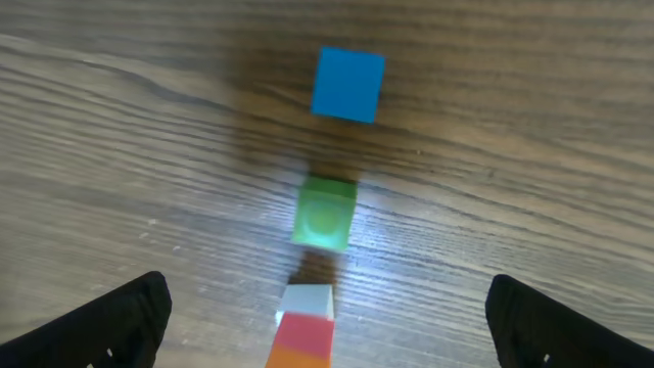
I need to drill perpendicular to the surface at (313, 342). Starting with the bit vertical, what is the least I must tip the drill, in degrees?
87 deg
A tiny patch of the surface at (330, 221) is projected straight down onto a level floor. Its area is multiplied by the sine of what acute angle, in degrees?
89 deg
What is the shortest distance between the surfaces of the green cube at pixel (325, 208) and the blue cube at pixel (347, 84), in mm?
31mm
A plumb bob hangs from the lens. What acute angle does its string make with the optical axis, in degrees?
15 deg
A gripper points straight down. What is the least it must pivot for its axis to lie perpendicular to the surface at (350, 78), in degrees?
1 deg
